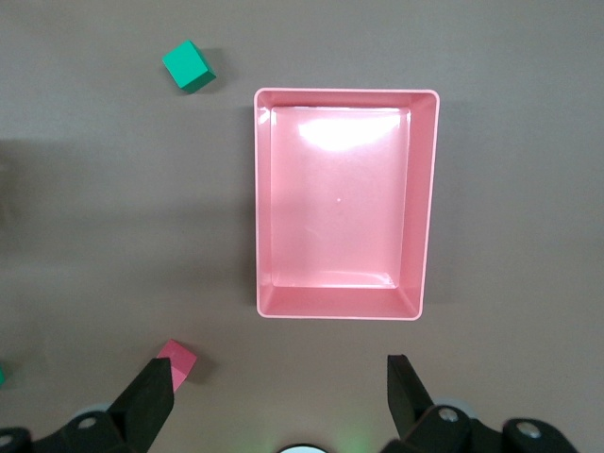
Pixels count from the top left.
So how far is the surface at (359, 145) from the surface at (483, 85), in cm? 20.9 cm.
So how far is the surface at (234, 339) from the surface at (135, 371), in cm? 20.3 cm.
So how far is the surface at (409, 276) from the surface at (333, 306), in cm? 13.0 cm.
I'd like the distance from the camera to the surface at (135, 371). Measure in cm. 67.9 cm.
